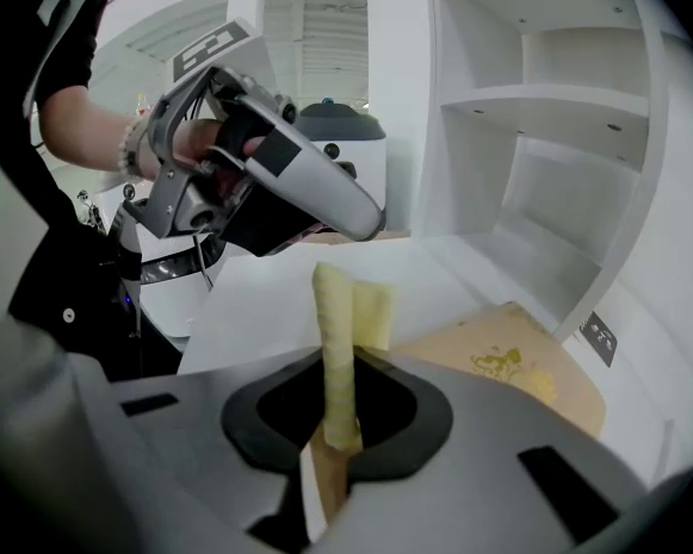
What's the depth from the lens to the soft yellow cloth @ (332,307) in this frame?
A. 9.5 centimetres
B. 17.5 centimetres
A.
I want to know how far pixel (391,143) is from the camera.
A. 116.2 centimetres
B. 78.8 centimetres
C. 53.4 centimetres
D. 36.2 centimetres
B.
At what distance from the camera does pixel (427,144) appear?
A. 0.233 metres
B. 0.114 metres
A.
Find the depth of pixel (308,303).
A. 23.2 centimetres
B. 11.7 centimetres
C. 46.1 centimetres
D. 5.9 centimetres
A.
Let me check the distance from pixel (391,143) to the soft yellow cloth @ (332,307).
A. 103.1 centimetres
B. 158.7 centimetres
A.
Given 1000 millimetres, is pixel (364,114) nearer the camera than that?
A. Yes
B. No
A.
